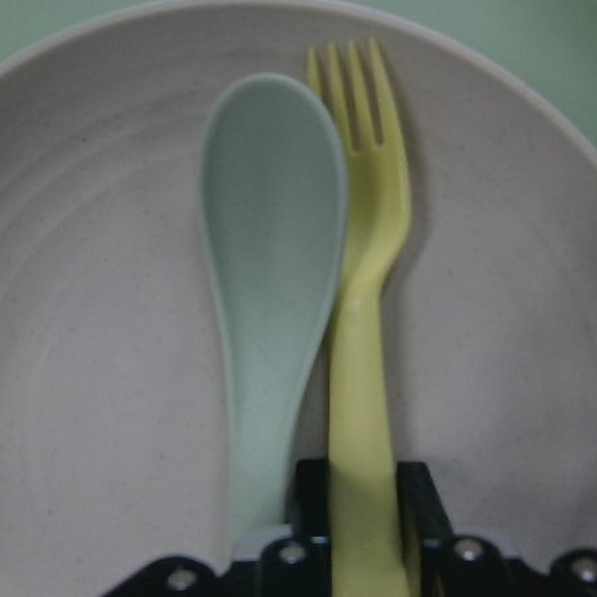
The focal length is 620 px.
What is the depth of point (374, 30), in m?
0.147
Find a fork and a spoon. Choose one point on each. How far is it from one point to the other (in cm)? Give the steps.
Fork: at (368, 566), depth: about 14.3 cm
Spoon: at (273, 172), depth: about 15.8 cm
Offset across the image: about 9.7 cm
Depth offset = 15.8 - 14.3 = 1.5 cm
Straight-line distance = sqrt(offset across the image^2 + depth offset^2) = sqrt(9.7^2 + 1.5^2) = 9.8 cm
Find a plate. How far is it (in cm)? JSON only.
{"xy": [55, 446], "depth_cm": 16.4}
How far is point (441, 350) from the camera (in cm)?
16.7
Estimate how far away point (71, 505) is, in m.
0.164
